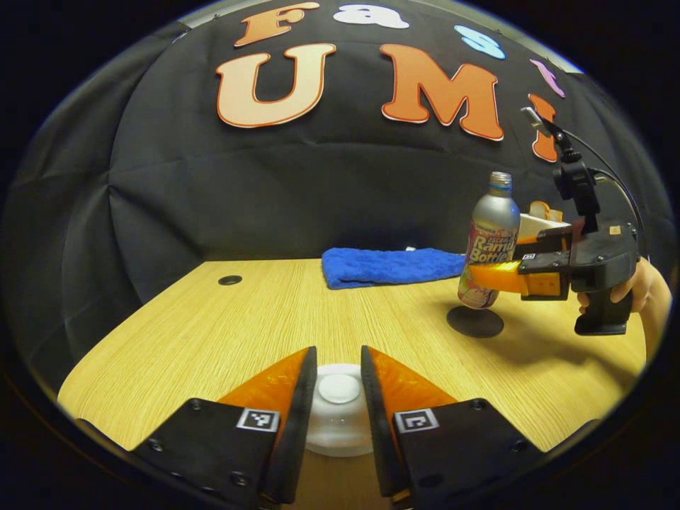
From where the picture was taken, the spot at pixel (258, 125) is about 44.1 centimetres away.
The distance from the camera to the spot at pixel (173, 397) exceeds that to the spot at pixel (382, 385) by 4.4 centimetres.
The depth of the spot at pixel (382, 341) is 26.6 centimetres.
The distance from the camera to the spot at pixel (452, 207) comes out to 55.9 centimetres.
The z-distance from the camera to the spot at pixel (480, 380) is 17.2 centimetres.
The distance between the lens and the spot at pixel (486, 303) is 25.6 centimetres.
